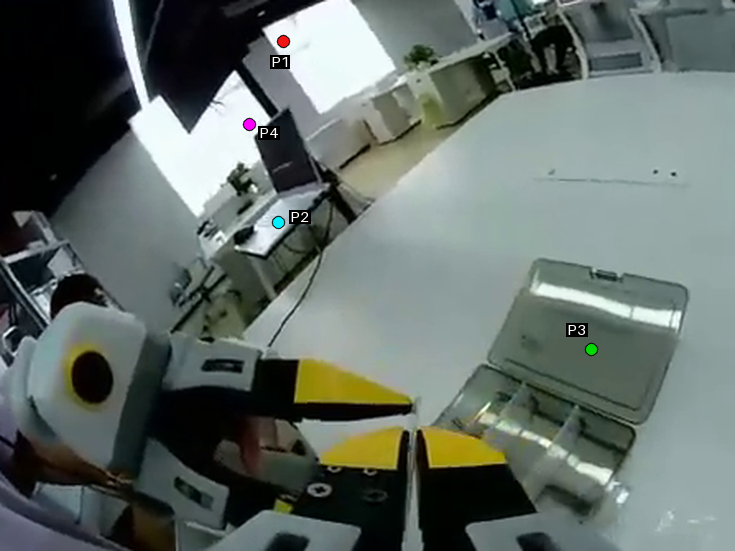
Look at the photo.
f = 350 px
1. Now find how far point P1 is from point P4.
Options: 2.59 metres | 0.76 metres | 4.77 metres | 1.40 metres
1.40 metres
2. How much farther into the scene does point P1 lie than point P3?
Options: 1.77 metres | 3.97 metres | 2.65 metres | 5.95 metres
3.97 metres
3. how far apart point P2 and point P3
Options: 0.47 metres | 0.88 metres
0.88 metres
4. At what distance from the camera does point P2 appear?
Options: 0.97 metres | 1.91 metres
0.97 metres
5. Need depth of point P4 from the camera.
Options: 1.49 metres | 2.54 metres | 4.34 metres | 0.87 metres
4.34 metres
